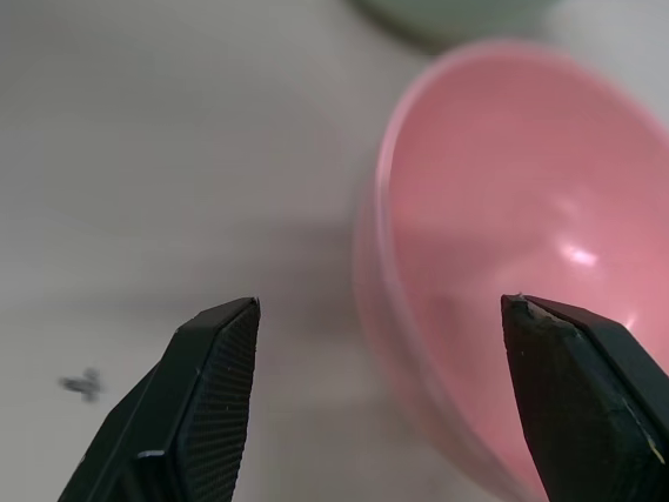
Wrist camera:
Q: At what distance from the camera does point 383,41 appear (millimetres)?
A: about 206 millimetres
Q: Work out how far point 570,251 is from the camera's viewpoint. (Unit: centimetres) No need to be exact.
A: about 19 centimetres
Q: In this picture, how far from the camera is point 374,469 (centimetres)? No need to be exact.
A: about 13 centimetres
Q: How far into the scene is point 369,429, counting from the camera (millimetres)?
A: about 135 millimetres
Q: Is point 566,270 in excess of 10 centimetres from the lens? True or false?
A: true
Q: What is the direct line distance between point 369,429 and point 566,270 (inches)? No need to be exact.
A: about 4 inches
